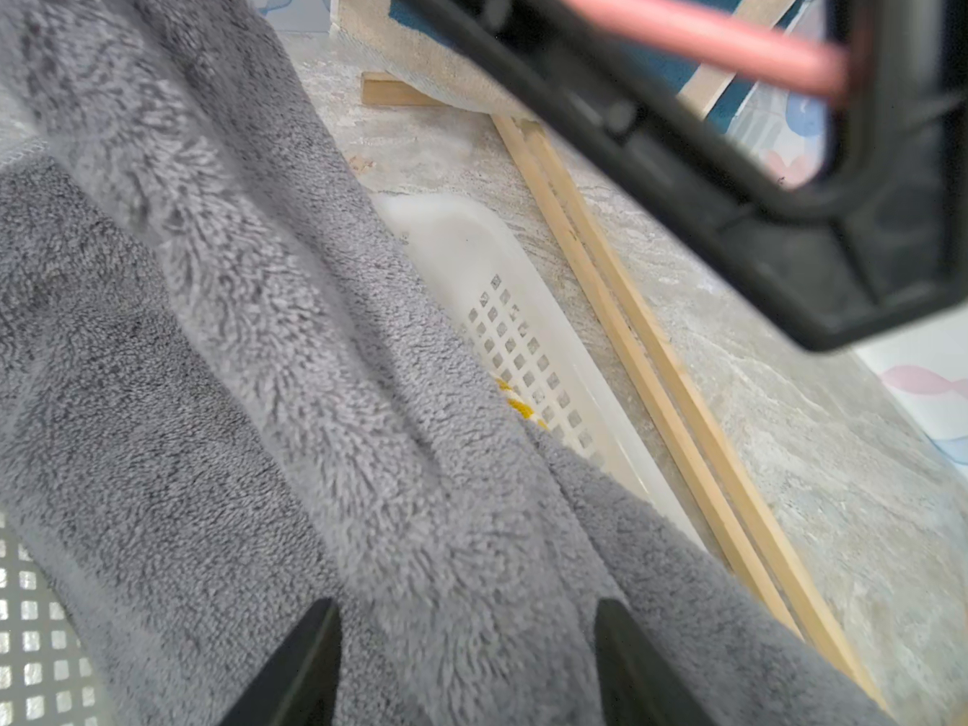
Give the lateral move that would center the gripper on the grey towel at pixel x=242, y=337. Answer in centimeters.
Left by 4.7 cm
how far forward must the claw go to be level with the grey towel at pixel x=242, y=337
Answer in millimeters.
Around 25 mm
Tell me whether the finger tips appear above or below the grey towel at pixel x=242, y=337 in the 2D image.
Below
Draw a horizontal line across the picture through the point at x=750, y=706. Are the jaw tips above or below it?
Above
